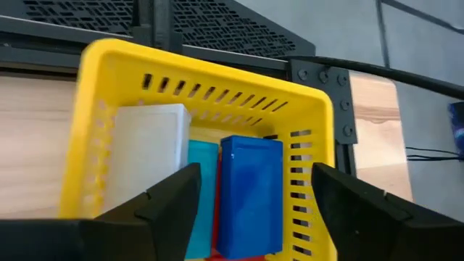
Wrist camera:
How far must you still advance to be level with the blue block @ (251, 170)?
Answer: 0.6 in
